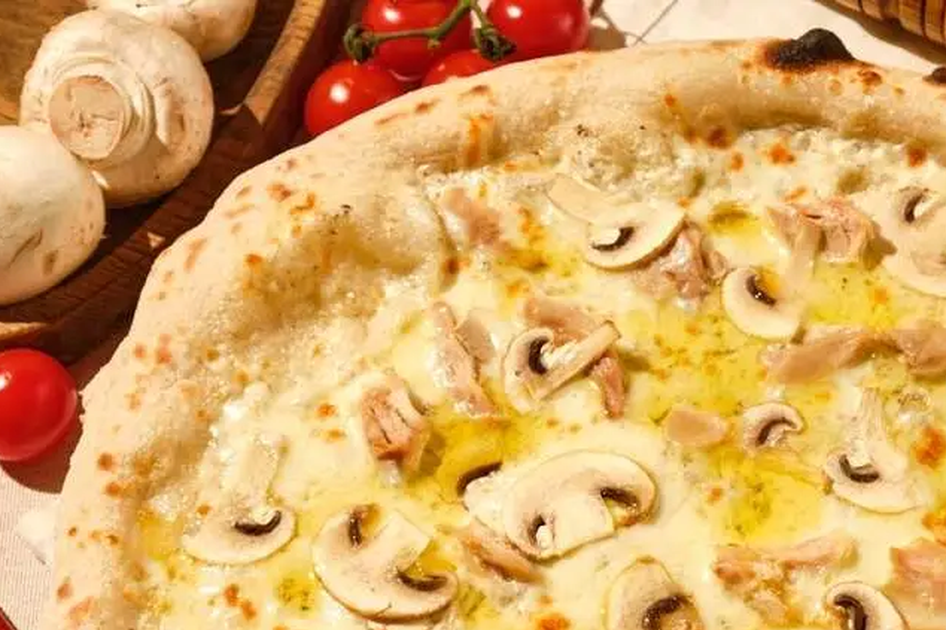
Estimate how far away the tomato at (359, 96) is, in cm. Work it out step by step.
Edge pixels: (303, 128), (401, 80)
True span ~ 3.0 cm
Span in the image = sqrt((401 - 303)**2 + (128 - 80)**2) = 109 px
Focal length ~ 3030 px
Depth = focal length * true span / span in the image = 3030 * 3.0 / 109 = 83.4 cm
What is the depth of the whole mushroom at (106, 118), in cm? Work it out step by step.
Edge pixels: (47, 33), (195, 168)
True span ~ 5.3 cm
Span in the image = sqrt((195 - 47)**2 + (168 - 33)**2) = 200 px
Depth = focal length * true span / span in the image = 3030 * 5.3 / 200 = 80.3 cm
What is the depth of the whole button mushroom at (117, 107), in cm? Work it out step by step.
Edge pixels: (48, 32), (196, 166)
True span ~ 5.2 cm
Span in the image = sqrt((196 - 48)**2 + (166 - 32)**2) = 200 px
Depth = focal length * true span / span in the image = 3030 * 5.2 / 200 = 78.8 cm
